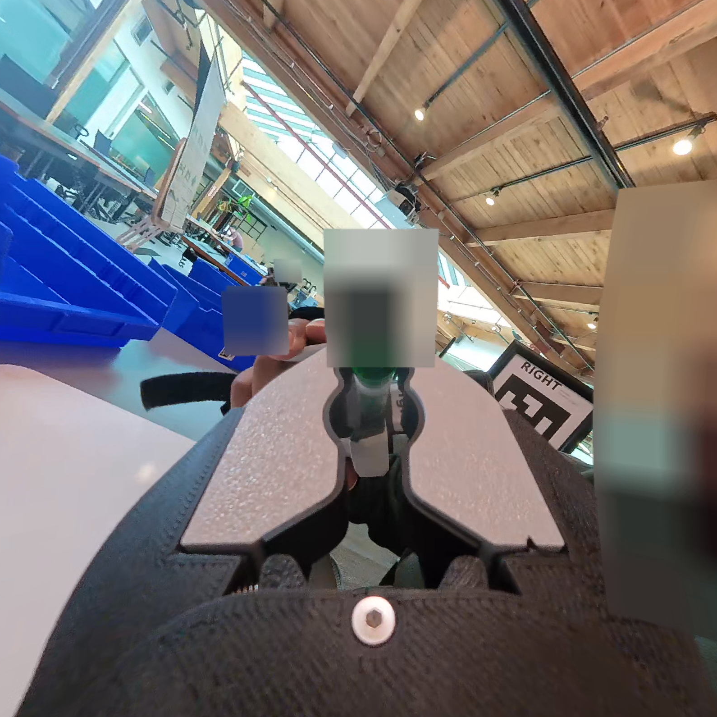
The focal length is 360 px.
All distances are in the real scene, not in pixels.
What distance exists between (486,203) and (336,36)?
245.3 centimetres

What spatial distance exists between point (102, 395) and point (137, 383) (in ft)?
0.215

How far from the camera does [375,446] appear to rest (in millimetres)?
161

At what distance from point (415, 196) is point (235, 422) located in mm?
5344

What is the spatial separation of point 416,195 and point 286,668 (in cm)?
544.4

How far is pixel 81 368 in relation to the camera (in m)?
0.387

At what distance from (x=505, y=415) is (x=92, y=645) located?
8.9 centimetres

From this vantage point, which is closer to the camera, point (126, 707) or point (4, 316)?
point (126, 707)

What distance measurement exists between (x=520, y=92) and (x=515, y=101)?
105 mm

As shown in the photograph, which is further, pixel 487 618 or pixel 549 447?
pixel 549 447

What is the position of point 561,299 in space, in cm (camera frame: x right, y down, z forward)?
(276.8, -79.6, 480.9)

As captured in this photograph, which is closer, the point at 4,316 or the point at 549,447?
the point at 549,447

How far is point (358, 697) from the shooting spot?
41 mm

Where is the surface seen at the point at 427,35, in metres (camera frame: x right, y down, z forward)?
(0.620, -2.820, 3.271)

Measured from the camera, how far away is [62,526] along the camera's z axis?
0.223 meters

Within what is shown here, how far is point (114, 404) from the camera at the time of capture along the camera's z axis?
0.368 m

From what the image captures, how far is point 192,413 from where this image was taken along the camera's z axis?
45.8 centimetres

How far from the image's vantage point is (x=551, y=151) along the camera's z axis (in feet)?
11.090

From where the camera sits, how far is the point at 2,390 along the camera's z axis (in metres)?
0.290

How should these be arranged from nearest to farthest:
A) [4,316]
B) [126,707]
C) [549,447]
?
[126,707] → [549,447] → [4,316]

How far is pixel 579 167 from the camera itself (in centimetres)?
332.0

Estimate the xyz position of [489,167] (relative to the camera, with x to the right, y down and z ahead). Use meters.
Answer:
(1.506, -2.147, 4.122)

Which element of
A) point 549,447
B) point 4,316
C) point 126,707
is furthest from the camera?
point 4,316
